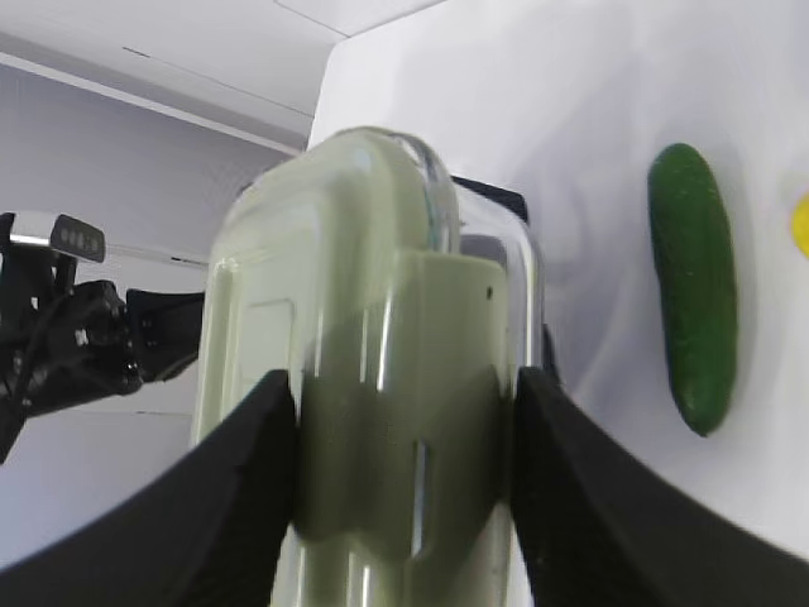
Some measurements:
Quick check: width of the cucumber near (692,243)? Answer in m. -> 0.042
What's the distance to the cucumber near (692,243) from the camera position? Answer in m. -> 0.361
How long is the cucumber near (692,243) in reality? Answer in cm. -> 17.4
